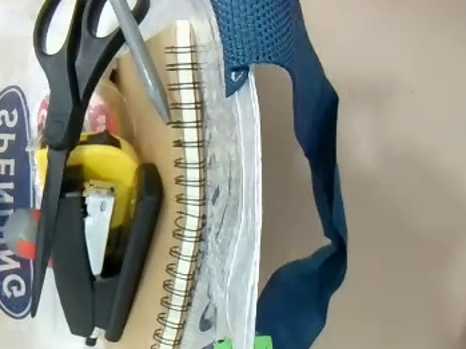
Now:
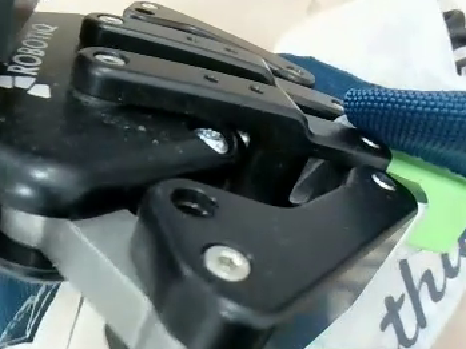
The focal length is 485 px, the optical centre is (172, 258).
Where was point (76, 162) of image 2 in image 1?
moved
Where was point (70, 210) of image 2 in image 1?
moved
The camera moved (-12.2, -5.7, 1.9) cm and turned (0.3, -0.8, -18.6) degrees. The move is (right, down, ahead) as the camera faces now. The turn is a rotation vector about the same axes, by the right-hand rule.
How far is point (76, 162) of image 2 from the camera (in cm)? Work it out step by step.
In image 1: it moved, so can't triangulate
Estimated depth ≈ 7.2 cm
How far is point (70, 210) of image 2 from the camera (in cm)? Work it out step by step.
In image 1: it moved, so can't triangulate
Estimated depth ≈ 7.2 cm
